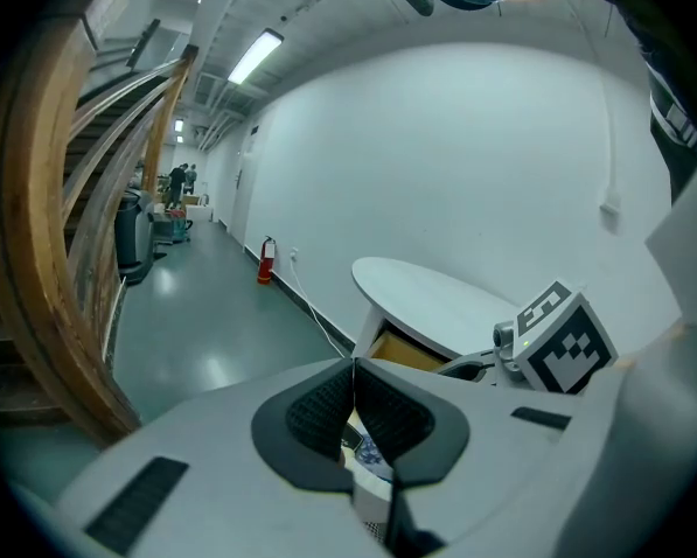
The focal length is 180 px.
Compare the depth of point 255,134 and point 220,363. Which is farther?
Point 255,134

Range to point 300,126 in centimeters?
138.2 cm

How distant is point 458,154 from point 255,134 in centimeters?
302.5 cm

How far does the camera sit from point 462,160 in centimeters?
64.4 cm

